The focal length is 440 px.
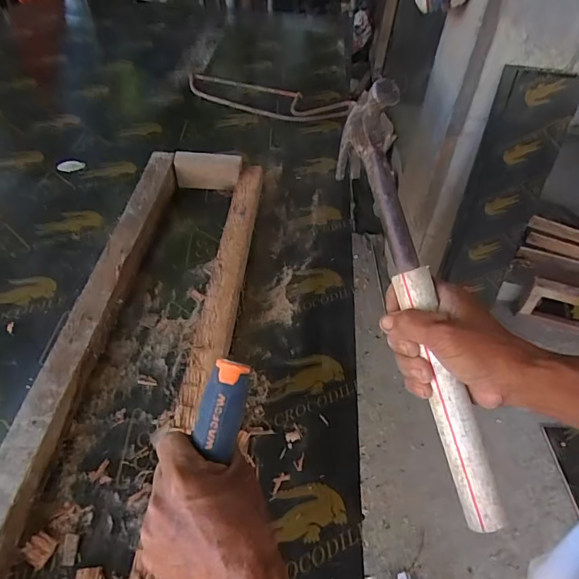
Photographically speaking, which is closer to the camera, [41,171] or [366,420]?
[41,171]

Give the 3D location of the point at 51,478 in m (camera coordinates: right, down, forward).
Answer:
(-0.249, 0.197, 0.458)

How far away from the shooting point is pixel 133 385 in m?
0.54

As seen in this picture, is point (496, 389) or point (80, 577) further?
point (80, 577)

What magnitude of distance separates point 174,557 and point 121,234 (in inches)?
18.64

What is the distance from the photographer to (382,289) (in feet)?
6.01

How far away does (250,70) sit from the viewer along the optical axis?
1165mm

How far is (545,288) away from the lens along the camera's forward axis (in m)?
1.71

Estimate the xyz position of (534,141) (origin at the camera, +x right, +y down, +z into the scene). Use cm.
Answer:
(72.7, -44.1, 130.0)

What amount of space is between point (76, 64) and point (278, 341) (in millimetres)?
1079

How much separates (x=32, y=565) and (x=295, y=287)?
17.51 inches

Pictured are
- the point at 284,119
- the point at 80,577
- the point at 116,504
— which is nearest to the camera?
the point at 80,577

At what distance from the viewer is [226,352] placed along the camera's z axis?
548 millimetres

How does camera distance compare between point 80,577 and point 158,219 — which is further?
point 158,219

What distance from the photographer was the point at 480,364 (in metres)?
0.33

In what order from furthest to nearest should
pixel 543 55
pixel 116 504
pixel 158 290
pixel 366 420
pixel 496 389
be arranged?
pixel 366 420, pixel 543 55, pixel 158 290, pixel 116 504, pixel 496 389

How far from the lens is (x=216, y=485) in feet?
1.00

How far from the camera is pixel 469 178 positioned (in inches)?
56.16

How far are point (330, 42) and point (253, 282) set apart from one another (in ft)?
3.30

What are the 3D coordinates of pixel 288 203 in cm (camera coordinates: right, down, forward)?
(-0.2, -16.5, 83.7)

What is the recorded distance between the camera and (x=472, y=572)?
1.17m

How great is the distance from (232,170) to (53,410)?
1.606ft

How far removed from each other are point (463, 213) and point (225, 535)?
142.5cm
